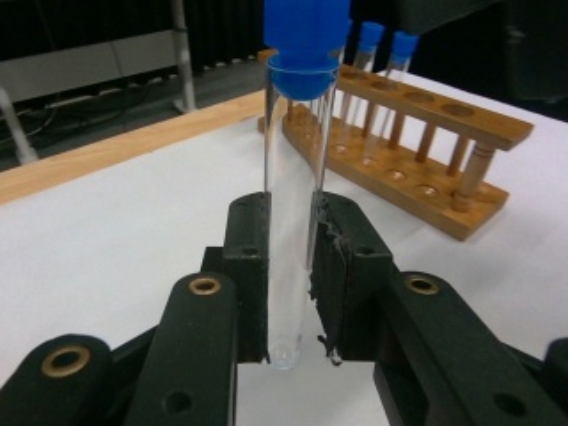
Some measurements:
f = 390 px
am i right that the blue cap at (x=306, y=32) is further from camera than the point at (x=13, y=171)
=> No
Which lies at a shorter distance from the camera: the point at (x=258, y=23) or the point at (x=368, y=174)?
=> point at (x=368, y=174)
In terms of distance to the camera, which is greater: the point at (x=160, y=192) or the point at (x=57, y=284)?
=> point at (x=160, y=192)
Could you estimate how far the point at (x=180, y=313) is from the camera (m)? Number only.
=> 0.063
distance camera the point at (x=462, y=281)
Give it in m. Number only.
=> 0.269
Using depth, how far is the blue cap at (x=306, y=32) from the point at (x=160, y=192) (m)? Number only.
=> 0.303
